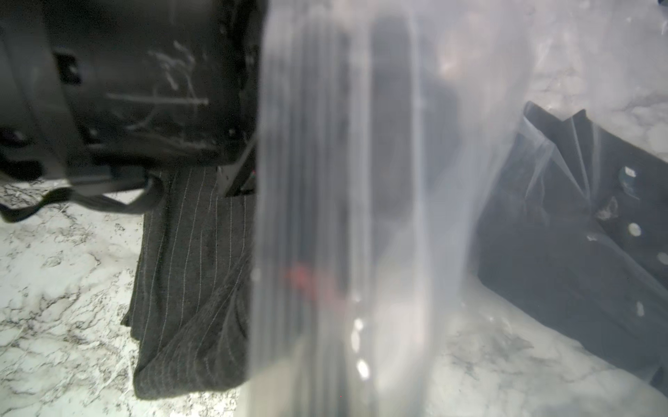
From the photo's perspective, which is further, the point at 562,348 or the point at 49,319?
the point at 562,348

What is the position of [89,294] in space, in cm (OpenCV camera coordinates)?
(-20.8, 7.5, 20.5)

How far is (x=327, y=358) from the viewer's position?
0.072 metres

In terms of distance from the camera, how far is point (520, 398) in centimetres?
20.5

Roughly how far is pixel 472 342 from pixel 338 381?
21.3 centimetres

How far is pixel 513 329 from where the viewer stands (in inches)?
8.67

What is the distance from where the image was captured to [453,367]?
20.8cm

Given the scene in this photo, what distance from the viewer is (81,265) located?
0.211 m

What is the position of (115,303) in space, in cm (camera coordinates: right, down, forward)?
(-18.4, 8.3, 20.4)

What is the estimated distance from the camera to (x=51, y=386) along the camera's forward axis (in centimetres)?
18.5

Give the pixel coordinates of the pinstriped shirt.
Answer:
[187,288]

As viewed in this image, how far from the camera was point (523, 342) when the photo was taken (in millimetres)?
218

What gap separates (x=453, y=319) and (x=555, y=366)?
0.098 meters

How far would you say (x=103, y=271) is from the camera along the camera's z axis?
0.211 m

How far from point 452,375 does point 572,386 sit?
11.0 cm

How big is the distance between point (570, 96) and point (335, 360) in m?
0.426

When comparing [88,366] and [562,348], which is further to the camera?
[562,348]

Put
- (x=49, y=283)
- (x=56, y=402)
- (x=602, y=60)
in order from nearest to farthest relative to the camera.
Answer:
(x=56, y=402)
(x=49, y=283)
(x=602, y=60)
